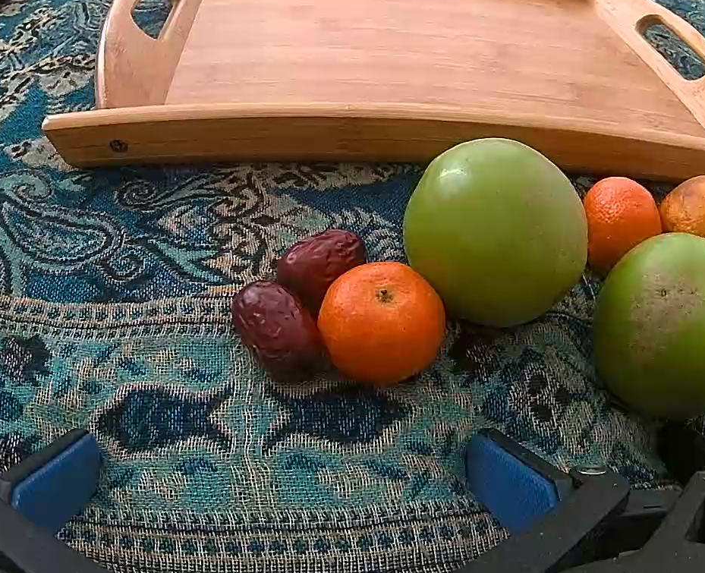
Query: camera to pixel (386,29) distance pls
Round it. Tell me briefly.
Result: The depth is 31 centimetres.
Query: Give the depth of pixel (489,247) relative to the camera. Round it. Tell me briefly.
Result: 16 centimetres or so.
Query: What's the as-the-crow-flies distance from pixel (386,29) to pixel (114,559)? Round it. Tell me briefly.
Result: Roughly 30 centimetres in a straight line.
